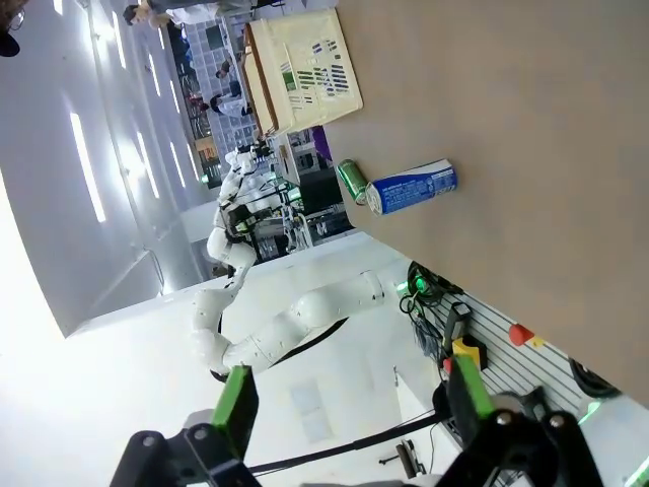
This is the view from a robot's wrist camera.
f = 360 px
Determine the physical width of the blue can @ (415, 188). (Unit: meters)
0.049 m.

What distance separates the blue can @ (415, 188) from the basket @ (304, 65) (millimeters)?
413 mm.

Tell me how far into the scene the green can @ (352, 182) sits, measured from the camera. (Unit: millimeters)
914 mm.

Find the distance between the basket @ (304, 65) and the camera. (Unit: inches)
28.2 in.

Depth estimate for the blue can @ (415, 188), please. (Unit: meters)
0.504 m.

